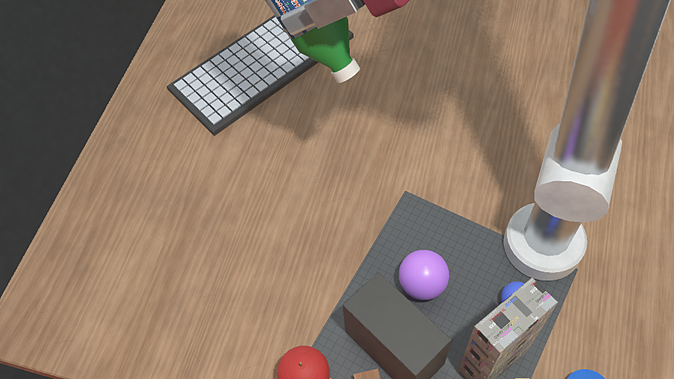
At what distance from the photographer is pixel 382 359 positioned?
844mm

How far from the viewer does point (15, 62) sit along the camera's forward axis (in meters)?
2.34

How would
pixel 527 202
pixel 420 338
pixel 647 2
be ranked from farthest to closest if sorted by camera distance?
pixel 527 202 → pixel 420 338 → pixel 647 2

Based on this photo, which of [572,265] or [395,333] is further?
[572,265]

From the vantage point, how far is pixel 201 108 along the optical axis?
3.584 feet

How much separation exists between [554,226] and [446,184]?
0.21 m

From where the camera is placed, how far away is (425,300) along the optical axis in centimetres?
92.5

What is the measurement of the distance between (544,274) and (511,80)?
35.5 cm

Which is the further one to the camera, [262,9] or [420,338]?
[262,9]

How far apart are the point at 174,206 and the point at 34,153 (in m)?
1.33

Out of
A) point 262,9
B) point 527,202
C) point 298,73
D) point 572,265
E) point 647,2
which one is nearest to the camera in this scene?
point 647,2

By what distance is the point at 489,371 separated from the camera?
0.77 meters

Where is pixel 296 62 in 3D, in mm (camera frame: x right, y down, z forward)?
(-68, -212, 1134)

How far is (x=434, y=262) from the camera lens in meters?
0.88

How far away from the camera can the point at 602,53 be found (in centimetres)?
59.2

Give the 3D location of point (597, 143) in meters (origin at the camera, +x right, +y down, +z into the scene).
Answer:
(0.264, -0.047, 0.690)

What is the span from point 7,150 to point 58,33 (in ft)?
1.64

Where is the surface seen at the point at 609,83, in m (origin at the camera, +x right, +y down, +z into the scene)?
(0.247, -0.096, 0.616)

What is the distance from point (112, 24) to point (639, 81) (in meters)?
2.14

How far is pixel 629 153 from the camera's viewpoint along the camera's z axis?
103.2 cm

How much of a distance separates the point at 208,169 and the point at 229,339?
277 mm

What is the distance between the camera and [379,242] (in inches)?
38.30
